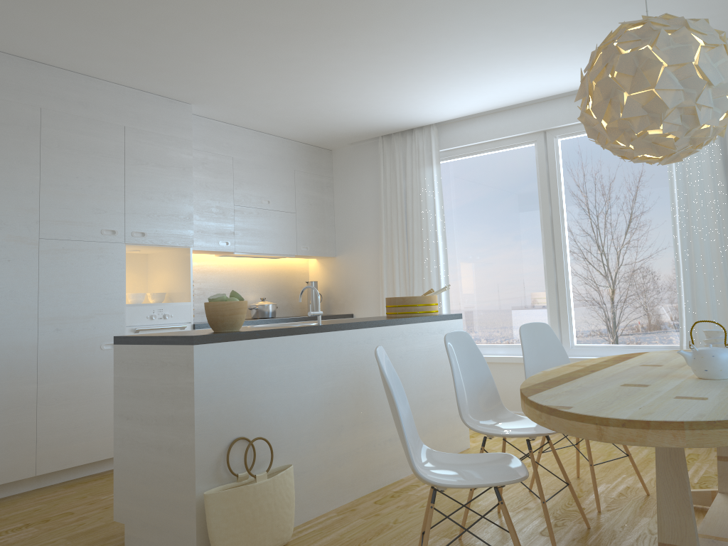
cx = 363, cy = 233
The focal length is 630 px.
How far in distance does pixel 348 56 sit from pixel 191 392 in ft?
8.23

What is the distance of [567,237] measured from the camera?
5281 millimetres

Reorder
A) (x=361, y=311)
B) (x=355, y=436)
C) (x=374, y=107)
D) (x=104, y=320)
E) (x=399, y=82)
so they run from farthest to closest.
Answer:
1. (x=361, y=311)
2. (x=374, y=107)
3. (x=399, y=82)
4. (x=104, y=320)
5. (x=355, y=436)

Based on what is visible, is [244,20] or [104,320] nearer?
[244,20]

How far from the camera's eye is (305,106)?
5.24 meters

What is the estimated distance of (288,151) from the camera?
622cm

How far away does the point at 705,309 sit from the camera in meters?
4.46

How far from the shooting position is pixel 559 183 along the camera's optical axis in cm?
534

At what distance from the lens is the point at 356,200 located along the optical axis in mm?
6534

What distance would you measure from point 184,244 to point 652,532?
3605 mm

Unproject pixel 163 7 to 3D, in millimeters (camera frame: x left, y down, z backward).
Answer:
(1091, -1231, -3429)

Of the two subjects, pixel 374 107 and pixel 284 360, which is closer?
pixel 284 360

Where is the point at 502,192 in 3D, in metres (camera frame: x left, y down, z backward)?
(-1.25, -0.37, -5.66)

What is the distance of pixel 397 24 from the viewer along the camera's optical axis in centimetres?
377

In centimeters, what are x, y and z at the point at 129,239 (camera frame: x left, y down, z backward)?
(168, 5, -449)

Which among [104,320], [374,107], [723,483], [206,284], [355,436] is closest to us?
[723,483]

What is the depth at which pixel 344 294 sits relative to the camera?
21.5ft

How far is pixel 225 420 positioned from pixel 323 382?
2.19 ft

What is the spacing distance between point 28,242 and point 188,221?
123 centimetres

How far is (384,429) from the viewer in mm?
3687

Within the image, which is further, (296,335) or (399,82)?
(399,82)

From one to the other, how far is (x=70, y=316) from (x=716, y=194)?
4.51 meters

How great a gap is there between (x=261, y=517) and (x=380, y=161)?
4.14 m
